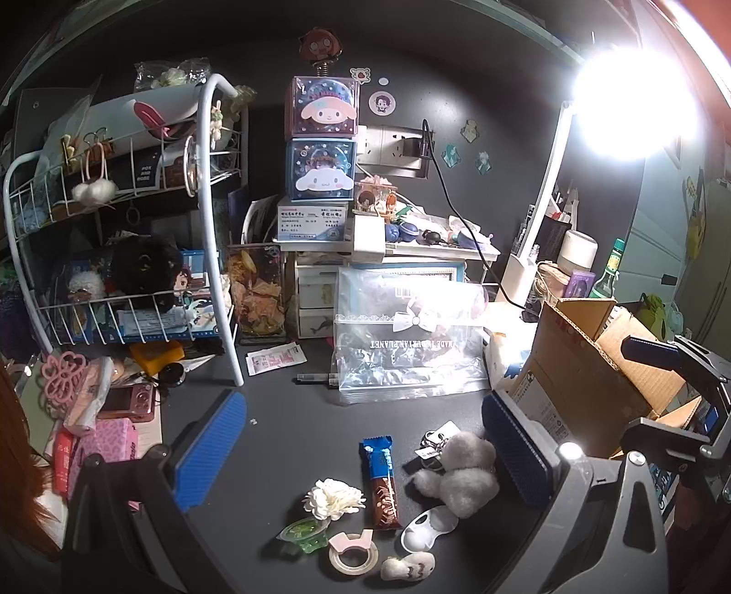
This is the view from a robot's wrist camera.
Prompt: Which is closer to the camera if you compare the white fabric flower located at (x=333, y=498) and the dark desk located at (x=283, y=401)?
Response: The white fabric flower sits closer.

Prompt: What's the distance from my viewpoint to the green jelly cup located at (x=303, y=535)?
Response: It's about 0.170 metres away.

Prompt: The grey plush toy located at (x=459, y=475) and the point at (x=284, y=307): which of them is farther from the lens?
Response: That's the point at (x=284, y=307).

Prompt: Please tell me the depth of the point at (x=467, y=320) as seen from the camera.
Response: Approximately 0.397 metres.

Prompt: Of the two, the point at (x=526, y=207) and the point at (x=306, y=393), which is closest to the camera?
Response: The point at (x=306, y=393), it seems.

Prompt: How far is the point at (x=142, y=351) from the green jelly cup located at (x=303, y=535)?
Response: 0.329 metres or so.

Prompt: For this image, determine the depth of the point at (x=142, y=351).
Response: Roughly 0.309 metres.

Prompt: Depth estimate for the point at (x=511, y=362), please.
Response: Depth: 0.340 metres.

